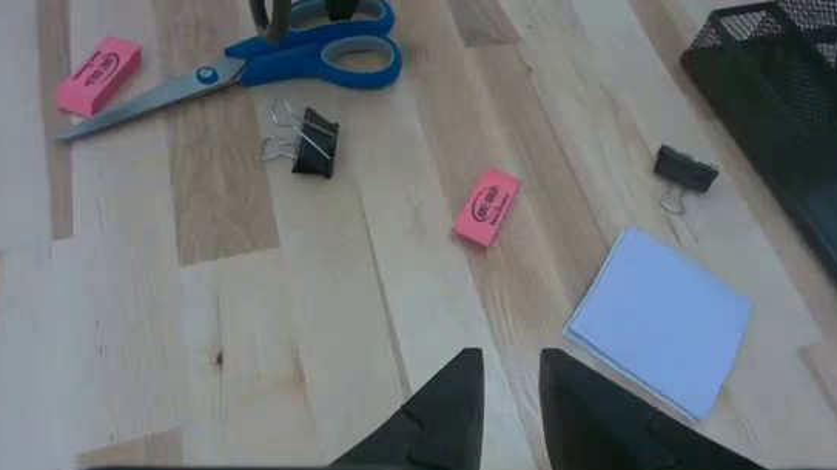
Input: If a marble started at the pink eraser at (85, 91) and rolled straight toward the left edge of the photo, would it cross the photo's centre line?
Output: No
Input: Scanning the picture right to left like Arabic text, which would you reach first, the black binder clip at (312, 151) or the pink eraser?
Output: The black binder clip
